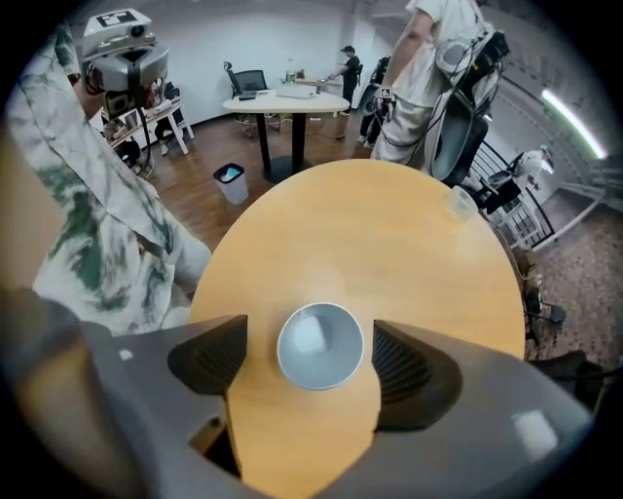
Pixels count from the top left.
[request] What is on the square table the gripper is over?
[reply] The table under the gripper is round, not square, and there is a cup on it.
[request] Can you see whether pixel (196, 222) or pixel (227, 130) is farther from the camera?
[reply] pixel (227, 130)
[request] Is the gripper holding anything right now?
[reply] No, its jaws are open on either side of a grey cup without clearly gripping it.
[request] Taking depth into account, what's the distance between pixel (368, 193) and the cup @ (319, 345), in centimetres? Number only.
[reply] 33.6
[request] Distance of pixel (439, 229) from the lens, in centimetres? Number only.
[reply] 30.8
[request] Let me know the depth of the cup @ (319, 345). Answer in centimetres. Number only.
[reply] 18.4
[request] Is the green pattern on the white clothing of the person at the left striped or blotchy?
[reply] Blotchy
